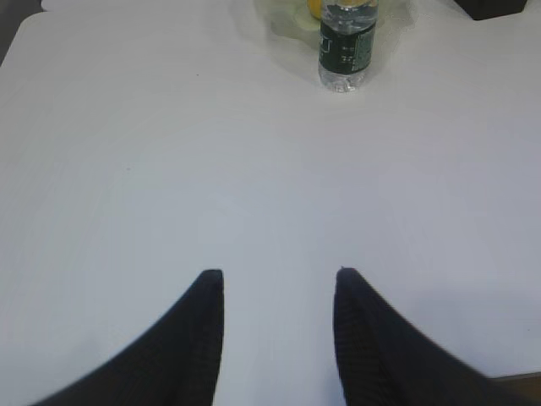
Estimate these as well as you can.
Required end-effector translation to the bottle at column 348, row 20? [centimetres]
Right by 7.4 centimeters; up by 8.0 centimeters; forward by 35.9 centimeters
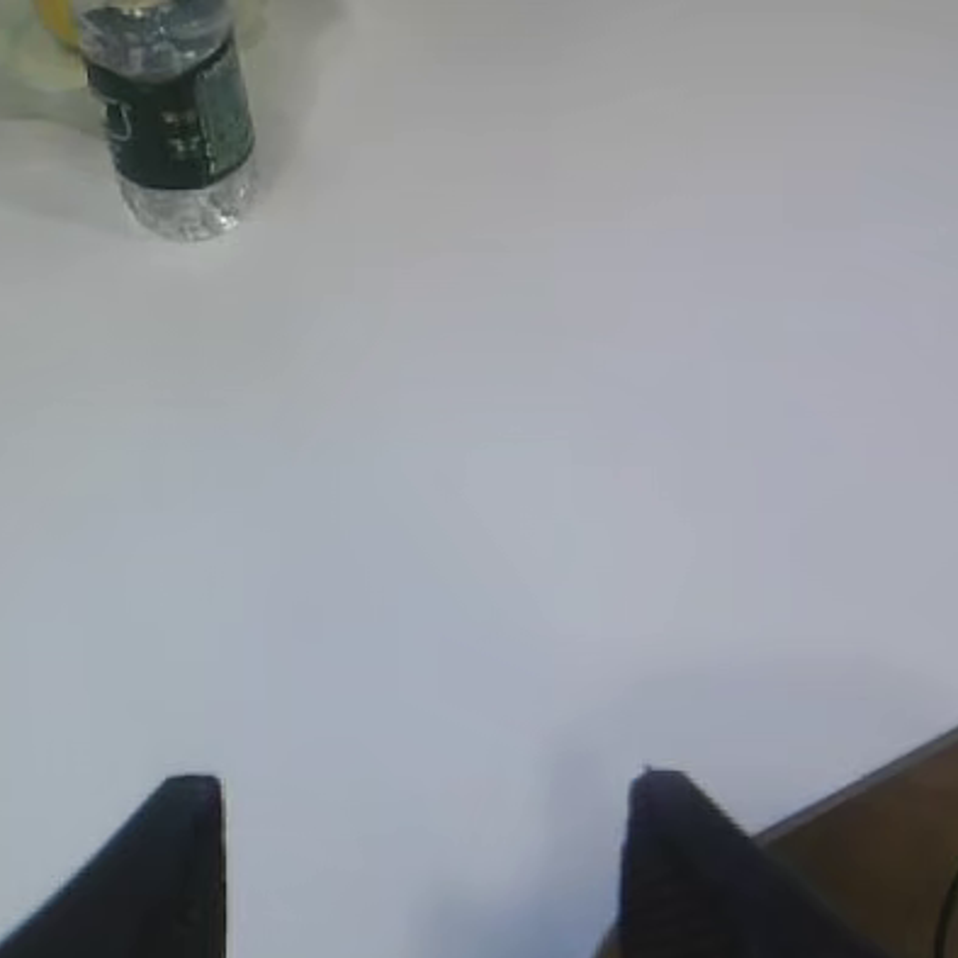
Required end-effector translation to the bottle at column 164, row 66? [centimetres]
Left by 9.2 centimeters; up by 7.8 centimeters; forward by 37.7 centimeters
